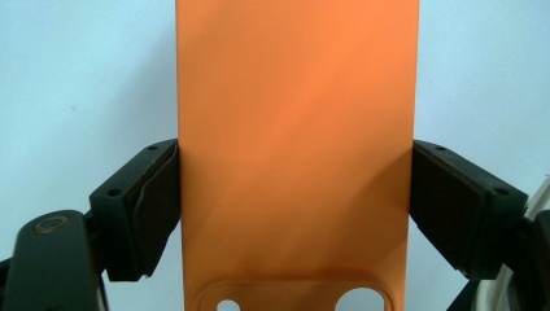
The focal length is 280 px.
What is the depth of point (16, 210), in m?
0.170
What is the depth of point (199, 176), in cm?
8.4
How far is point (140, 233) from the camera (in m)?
0.066
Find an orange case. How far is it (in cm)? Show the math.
Location: (296, 68)
Endpoints: (182, 155), (410, 155)
Span in the image = 410 - 182 = 228 px
Real span ≈ 6.8 cm
Distance from the camera = focal length * real span / span in the image = 280 * 6.8 / 228 = 8.4 cm
